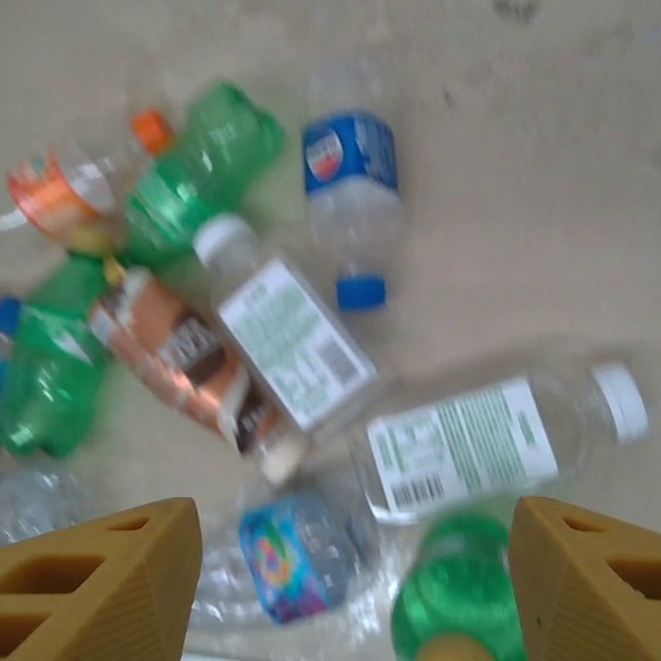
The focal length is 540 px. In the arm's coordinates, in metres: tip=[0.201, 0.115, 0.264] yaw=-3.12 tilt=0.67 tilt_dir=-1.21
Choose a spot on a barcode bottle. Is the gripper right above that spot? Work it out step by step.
Barcode bottle: at (457, 446)
Spot straight below the gripper: (457, 447)
Error right in the image ≈ 0.001 m
Error up in the image ≈ 0.001 m
Image right, in the arm's axes = (cos(yaw), sin(yaw)) = (cos(-3.12), sin(-3.12)) = (-1.000, -0.022)
Image up, in the arm's axes = (-sin(yaw), cos(yaw)) = (0.022, -1.000)
Move = error right × image right + error up × image up = 0.001 × (-1.000, -0.022) + 0.001 × (0.022, -1.000) = (-0.001, -0.001) m
Goal = tip + move = (0.201, 0.115) + (-0.001, -0.001) = (0.200, 0.114) m
Length of the move = √((-0.001)² + (-0.001)²) = 0.001 m
Lined up (within 0.02 m)? 0.001 < 0.02, so yes
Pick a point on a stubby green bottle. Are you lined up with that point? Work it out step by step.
Stubby green bottle: at (457, 607)
Spot straight below the gripper: (457, 447)
Error right in the image ≈ 0.006 m
Error up in the image ≈ -0.057 m
Image right, in the arm's axes = (cos(yaw), sin(yaw)) = (cos(-3.12), sin(-3.12)) = (-1.000, -0.022)
Image up, in the arm's axes = (-sin(yaw), cos(yaw)) = (0.022, -1.000)
Move = error right × image right + error up × image up = 0.006 × (-1.000, -0.022) + (-0.057) × (0.022, -1.000) = (-0.007, 0.057) m
Goal = tip + move = (0.201, 0.115) + (-0.007, 0.057) = (0.194, 0.172) m
Length of the move = √((-0.007)² + 0.057²) = 0.057 m
Lined up (within 0.02 m)? 0.057 ≥ 0.02, so no
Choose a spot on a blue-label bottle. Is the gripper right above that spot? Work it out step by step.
Blue-label bottle: at (349, 165)
Spot straight below the gripper: (457, 447)
Error right in the image ≈ -0.056 m
Error up in the image ≈ 0.161 m
Image right, in the arm's axes = (cos(yaw), sin(yaw)) = (cos(-3.12), sin(-3.12)) = (-1.000, -0.022)
Image up, in the arm's axes = (-sin(yaw), cos(yaw)) = (0.022, -1.000)
Move = error right × image right + error up × image up = -0.056 × (-1.000, -0.022) + 0.161 × (0.022, -1.000) = (0.060, -0.160) m
Goal = tip + move = (0.201, 0.115) + (0.060, -0.160) = (0.261, -0.045) m
Length of the move = √(0.060² + (-0.160)²) = 0.171 m
Lined up (within 0.02 m)? 0.171 ≥ 0.02, so no
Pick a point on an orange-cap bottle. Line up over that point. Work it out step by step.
Orange-cap bottle: at (73, 186)
Spot straight below the gripper: (457, 447)
Error right in the image ≈ -0.254 m
Error up in the image ≈ 0.174 m
Image right, in the arm's axes = (cos(yaw), sin(yaw)) = (cos(-3.12), sin(-3.12)) = (-1.000, -0.022)
Image up, in the arm's axes = (-sin(yaw), cos(yaw)) = (0.022, -1.000)
Move = error right × image right + error up × image up = -0.254 × (-1.000, -0.022) + 0.174 × (0.022, -1.000) = (0.258, -0.168) m
Goal = tip + move = (0.201, 0.115) + (0.258, -0.168) = (0.459, -0.053) m
Length of the move = √(0.258² + (-0.168)²) = 0.308 m
Lined up before the move (within 0.02 m)? 0.308 ≥ 0.02, so no
